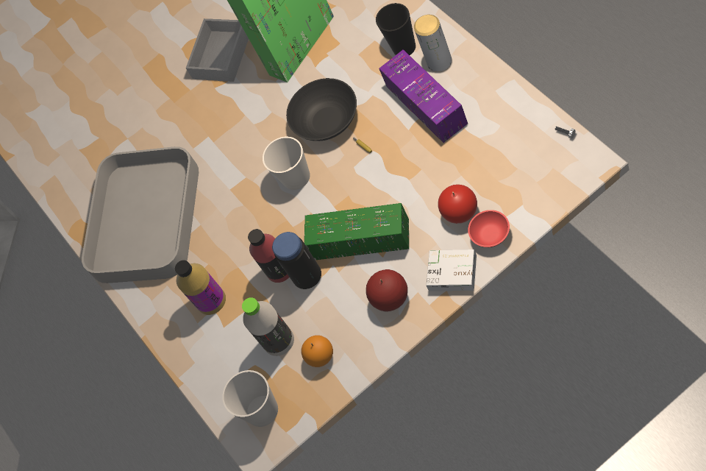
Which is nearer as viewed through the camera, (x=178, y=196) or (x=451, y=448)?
(x=178, y=196)

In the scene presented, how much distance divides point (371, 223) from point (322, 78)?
0.434 m

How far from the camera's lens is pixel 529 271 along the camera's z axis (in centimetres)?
305.9

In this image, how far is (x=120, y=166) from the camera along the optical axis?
2.670 metres

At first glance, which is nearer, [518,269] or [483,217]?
[483,217]

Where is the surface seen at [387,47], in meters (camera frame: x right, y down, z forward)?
(0.073, -0.403, 2.631)

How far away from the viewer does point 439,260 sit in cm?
232.4

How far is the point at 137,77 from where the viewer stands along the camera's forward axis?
2783 millimetres

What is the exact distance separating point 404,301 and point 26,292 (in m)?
1.528

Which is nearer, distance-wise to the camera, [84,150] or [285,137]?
[285,137]

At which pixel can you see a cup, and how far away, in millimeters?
(396, 27), 2598 millimeters

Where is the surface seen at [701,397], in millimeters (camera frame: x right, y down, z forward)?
(794, 369, 2794)

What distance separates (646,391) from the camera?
2836 mm

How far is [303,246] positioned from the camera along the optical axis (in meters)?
2.309

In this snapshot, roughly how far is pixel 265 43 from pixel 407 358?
0.730 metres

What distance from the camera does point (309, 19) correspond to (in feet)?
8.655

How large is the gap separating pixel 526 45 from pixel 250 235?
4.470ft

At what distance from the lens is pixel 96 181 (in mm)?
2611
